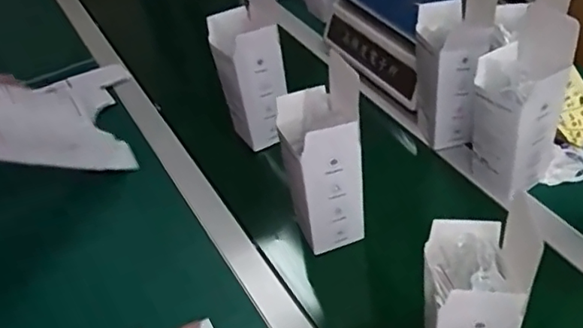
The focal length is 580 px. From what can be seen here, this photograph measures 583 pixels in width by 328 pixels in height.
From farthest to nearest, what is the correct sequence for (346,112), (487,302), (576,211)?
(576,211) → (346,112) → (487,302)

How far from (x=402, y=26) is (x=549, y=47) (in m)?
0.484

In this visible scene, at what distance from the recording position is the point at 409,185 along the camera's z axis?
932 millimetres

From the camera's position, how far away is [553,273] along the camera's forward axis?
695mm

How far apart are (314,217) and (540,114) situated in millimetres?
296

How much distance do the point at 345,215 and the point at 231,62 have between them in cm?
27.7

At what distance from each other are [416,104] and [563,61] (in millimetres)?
273

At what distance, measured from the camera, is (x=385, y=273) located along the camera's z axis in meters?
0.946

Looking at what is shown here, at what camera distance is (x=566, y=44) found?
623 millimetres

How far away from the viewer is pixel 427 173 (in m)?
0.925

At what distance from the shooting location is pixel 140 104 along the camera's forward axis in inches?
45.62

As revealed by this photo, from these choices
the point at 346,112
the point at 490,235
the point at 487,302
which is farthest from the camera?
the point at 346,112

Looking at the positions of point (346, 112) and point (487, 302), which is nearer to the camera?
point (487, 302)

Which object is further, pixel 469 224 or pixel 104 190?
pixel 104 190

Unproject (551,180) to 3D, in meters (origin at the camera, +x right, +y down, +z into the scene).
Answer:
(0.357, 0.022, 0.758)

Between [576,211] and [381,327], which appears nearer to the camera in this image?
[576,211]

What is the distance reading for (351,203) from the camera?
0.695 metres

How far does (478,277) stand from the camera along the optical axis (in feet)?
1.580

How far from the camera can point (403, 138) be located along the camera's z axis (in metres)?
0.884

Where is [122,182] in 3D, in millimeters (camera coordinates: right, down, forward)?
(-250, 30, 903)

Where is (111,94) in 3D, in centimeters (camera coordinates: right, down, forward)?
(-31.4, -12.0, 107.9)

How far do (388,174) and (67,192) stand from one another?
1.571 feet

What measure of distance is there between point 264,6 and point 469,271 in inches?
20.59
